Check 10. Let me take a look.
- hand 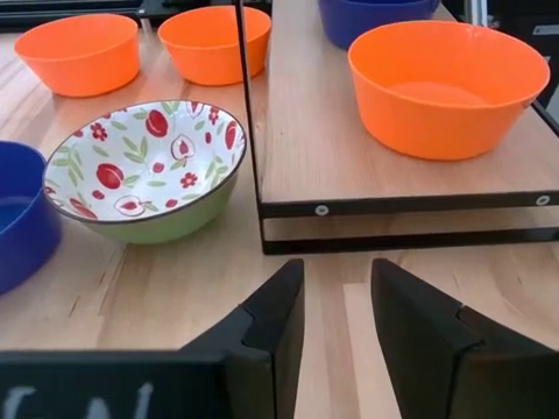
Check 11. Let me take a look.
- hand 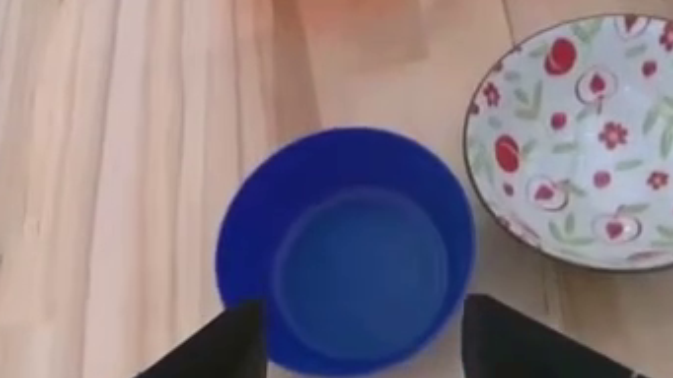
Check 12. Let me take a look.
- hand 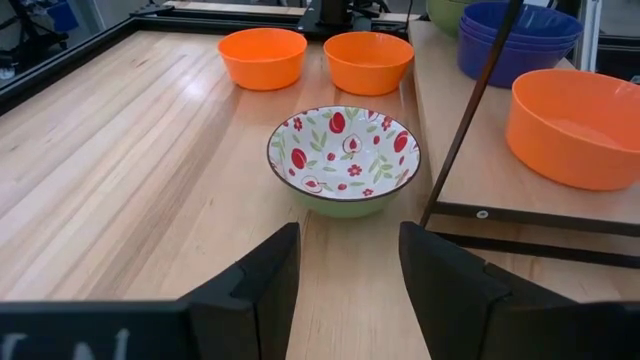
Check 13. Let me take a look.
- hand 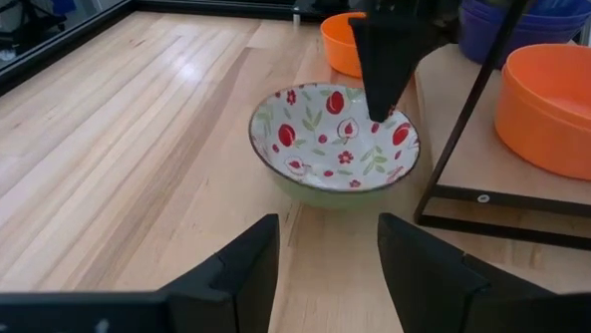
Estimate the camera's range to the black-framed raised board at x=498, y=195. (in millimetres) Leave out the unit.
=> 217
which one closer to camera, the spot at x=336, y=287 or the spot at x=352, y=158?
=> spot at x=336, y=287
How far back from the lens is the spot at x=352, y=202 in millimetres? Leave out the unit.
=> 222
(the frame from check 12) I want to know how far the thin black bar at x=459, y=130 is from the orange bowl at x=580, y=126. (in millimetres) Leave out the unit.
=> 178
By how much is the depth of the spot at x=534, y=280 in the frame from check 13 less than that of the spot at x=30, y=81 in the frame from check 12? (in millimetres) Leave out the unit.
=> 194
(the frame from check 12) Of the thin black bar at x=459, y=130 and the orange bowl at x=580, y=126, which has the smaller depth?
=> thin black bar
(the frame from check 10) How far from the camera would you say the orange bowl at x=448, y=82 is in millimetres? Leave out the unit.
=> 275
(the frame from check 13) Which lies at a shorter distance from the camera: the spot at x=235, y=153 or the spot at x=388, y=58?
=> spot at x=388, y=58
